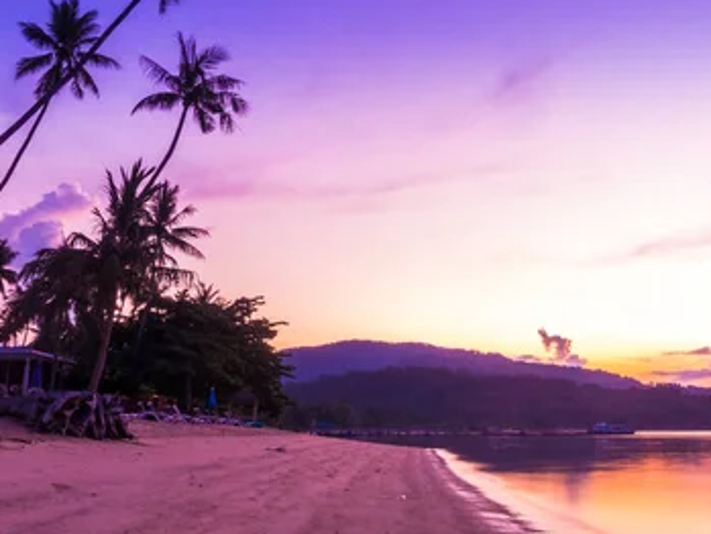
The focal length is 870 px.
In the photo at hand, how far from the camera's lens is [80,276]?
35.5 metres

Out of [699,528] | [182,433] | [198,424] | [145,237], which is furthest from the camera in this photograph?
[145,237]

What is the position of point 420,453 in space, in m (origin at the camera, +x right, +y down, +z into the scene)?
(3.36, 9.53, 45.13)

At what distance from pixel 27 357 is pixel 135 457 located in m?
41.6

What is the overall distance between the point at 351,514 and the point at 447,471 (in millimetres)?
18238

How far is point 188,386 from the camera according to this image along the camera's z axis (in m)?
47.7

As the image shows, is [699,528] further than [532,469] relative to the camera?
No

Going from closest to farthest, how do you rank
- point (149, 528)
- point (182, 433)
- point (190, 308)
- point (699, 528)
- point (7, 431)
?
point (149, 528) → point (699, 528) → point (7, 431) → point (182, 433) → point (190, 308)

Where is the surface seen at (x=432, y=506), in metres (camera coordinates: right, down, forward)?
(1.30, 3.99, 14.73)

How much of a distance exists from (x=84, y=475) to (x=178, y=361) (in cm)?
3508

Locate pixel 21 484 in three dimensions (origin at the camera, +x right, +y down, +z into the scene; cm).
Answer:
(-376, 244, 1010)

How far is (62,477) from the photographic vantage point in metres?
11.3

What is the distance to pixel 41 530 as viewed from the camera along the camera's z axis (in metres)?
7.49

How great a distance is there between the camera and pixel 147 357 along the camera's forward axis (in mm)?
46898

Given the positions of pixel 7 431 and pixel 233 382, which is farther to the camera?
pixel 233 382

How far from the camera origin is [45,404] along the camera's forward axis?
2066cm

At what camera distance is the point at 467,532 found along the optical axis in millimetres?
11422

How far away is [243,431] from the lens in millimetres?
38360

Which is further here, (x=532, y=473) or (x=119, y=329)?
(x=119, y=329)

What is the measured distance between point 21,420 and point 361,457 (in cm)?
1316

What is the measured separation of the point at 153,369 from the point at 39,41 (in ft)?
64.5

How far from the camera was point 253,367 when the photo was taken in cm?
5452

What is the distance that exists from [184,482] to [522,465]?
27.9 metres
